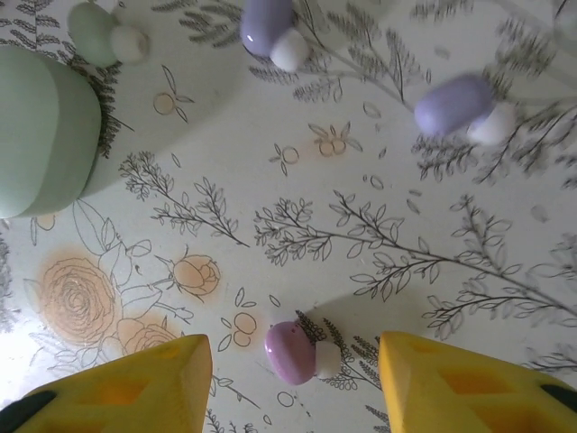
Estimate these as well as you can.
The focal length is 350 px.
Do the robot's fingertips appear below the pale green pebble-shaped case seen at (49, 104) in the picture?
Yep.

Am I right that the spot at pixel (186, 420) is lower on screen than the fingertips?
Yep.

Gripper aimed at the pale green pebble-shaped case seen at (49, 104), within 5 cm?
Nope.

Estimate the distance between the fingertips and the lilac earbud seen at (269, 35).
Approximately 9.3 cm.

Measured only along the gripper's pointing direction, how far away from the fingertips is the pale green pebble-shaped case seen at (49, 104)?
Around 5.1 cm forward.

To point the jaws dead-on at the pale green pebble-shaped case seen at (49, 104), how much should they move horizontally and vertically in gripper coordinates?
Move the gripper 8.1 cm left and 5.7 cm up.

